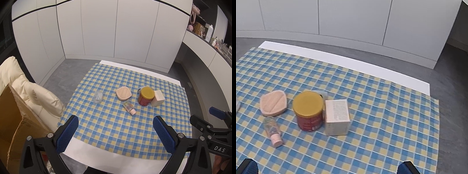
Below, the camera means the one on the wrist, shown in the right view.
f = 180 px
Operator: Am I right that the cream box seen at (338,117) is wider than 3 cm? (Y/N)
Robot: Y
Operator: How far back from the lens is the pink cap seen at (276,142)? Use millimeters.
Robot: 318
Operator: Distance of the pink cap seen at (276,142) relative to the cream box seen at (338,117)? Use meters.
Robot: 0.12
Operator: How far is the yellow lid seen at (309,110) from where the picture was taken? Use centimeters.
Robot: 31
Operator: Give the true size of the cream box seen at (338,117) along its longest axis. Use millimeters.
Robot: 70
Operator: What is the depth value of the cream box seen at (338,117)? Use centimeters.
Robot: 32
